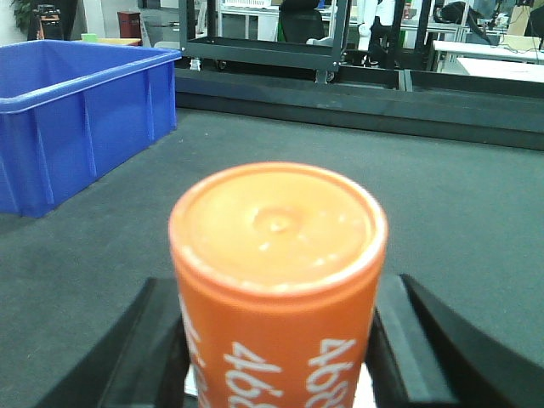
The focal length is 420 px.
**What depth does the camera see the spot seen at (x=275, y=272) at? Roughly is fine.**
Looking through the camera, the spot seen at (x=275, y=272) is about 73 mm away.

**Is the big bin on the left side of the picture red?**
No, it's blue.

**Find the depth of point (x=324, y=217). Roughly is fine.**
In camera coordinates, point (x=324, y=217) has a depth of 85 mm.

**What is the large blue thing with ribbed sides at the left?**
It is an open plastic bin.

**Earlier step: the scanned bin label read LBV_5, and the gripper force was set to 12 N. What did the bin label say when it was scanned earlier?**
LBV_5

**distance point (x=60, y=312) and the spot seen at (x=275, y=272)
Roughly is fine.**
The estimated distance from the spot seen at (x=275, y=272) to point (x=60, y=312) is 437 mm.

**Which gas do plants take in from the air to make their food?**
Plants take in carbon dioxide for photosynthesis.

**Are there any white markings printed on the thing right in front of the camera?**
Yes, there are white digits printed on its side.

